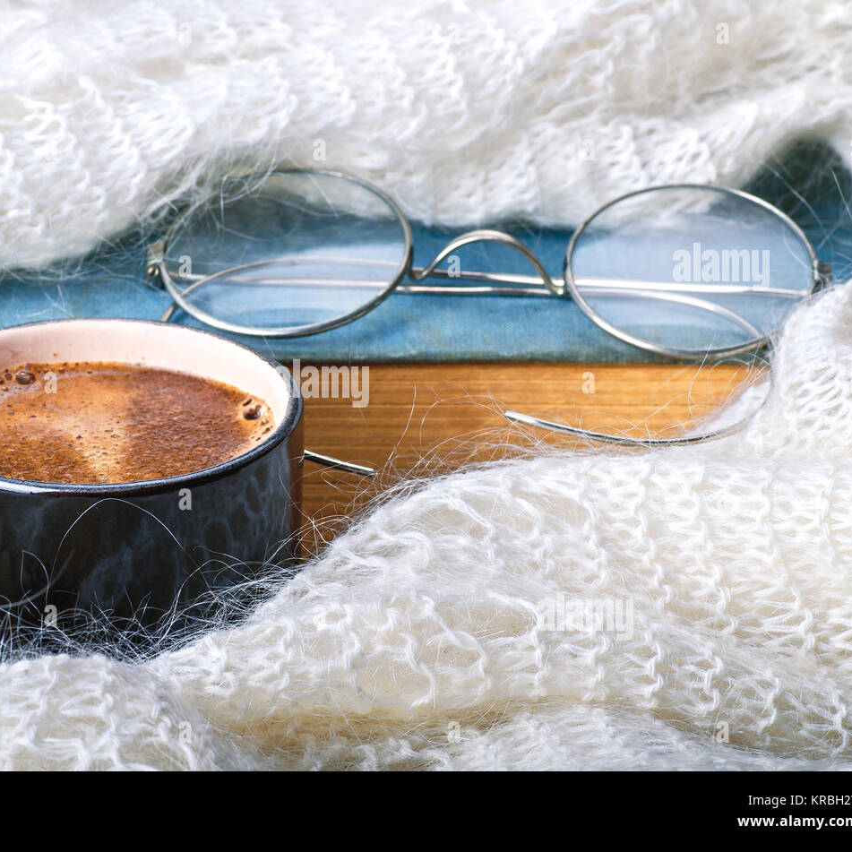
1. How long does the eyeglass frame at pixel column 492, row 288 measure from end to end?
[A] 67 centimeters [B] 32 centimeters [C] 15 centimeters [D] 7 centimeters
C
2. Please estimate the real-world length of the round eyeglasses, taking its longest visible dimension.
[A] 15 centimeters [B] 24 centimeters
A
3. Say which is nearer to the lens: the round eyeglasses or the mug rim.
[A] the mug rim [B] the round eyeglasses
A
